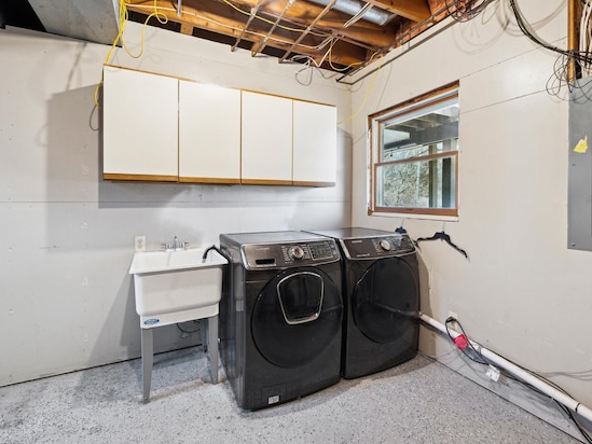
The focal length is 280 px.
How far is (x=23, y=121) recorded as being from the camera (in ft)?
5.80

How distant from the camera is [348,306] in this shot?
1926 millimetres

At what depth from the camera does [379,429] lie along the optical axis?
61.3 inches

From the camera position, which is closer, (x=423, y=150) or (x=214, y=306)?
(x=214, y=306)

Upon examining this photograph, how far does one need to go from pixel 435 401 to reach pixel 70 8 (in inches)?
129

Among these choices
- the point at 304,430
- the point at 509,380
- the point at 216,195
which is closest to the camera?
the point at 304,430

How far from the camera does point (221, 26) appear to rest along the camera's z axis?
7.21 ft

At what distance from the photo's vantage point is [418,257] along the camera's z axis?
233 centimetres

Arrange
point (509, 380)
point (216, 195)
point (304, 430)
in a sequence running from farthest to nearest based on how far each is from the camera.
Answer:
point (216, 195) > point (509, 380) > point (304, 430)

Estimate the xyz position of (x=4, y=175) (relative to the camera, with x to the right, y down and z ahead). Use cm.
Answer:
(-192, -31, 173)

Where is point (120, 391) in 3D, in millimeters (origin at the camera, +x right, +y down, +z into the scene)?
(-1153, 1111, 1759)

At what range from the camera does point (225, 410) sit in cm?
165

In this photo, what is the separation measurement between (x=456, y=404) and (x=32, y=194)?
10.1 ft

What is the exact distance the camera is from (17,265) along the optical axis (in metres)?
1.78

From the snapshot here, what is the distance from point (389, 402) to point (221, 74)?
9.06 ft

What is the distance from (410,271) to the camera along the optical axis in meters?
2.15

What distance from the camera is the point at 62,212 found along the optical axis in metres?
1.88

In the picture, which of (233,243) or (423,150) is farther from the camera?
(423,150)

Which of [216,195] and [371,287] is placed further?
[216,195]

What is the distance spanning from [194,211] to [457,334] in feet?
7.24

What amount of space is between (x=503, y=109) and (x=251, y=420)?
94.4 inches

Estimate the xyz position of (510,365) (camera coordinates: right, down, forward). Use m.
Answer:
(1.28, 0.87, 1.74)

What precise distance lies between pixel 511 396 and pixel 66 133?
3394 mm
